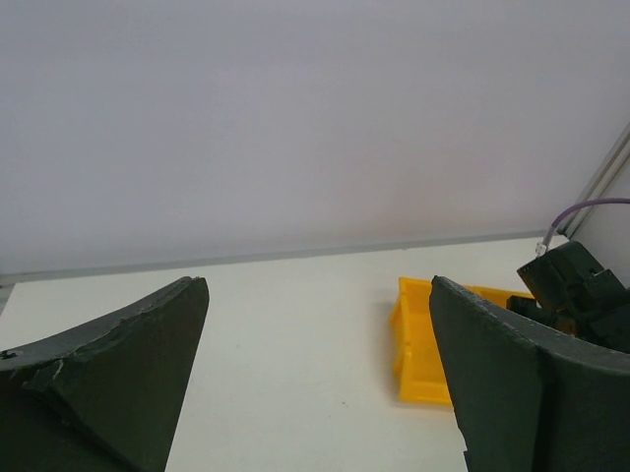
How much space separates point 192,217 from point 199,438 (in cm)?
34.4

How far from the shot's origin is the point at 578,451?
2.57 inches

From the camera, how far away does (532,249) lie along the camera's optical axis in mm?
828

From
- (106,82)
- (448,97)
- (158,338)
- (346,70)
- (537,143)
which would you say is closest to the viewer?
(158,338)

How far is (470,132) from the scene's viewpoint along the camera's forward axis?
2.202 ft

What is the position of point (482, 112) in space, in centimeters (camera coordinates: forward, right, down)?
(65.2, 28.5, -21.7)

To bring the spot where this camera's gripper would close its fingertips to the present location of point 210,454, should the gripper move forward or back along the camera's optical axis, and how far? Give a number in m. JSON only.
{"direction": "forward", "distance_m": 0.315}

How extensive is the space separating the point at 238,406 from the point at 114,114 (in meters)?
0.429

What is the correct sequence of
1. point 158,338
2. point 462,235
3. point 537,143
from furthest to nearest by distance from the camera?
point 462,235 → point 537,143 → point 158,338

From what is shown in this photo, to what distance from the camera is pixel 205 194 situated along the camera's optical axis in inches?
24.98

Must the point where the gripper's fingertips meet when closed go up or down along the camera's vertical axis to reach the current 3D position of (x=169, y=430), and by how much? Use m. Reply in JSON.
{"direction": "down", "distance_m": 0.040}

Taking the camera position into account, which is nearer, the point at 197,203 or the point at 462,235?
the point at 197,203

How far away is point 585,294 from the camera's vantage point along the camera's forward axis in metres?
0.386

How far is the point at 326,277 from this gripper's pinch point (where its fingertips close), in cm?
55.9

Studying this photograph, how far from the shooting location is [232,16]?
0.477 metres

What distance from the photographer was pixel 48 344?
82mm

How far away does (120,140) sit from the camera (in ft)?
1.790

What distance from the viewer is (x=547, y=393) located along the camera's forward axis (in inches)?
2.81

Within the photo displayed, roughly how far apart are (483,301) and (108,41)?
53.1 centimetres

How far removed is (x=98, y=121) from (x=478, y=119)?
1.948ft

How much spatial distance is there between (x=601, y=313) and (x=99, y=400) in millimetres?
444

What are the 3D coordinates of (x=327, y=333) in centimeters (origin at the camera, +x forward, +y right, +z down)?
(61.4, 1.9, 14.9)

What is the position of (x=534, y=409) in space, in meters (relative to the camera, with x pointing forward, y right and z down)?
(0.076, 0.043, 0.034)

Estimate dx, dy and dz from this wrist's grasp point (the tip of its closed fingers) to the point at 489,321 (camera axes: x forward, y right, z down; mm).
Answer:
(-52, 44, 3)

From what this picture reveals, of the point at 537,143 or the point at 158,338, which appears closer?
the point at 158,338

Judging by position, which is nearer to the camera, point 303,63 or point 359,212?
point 303,63

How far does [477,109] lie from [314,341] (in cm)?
46.9
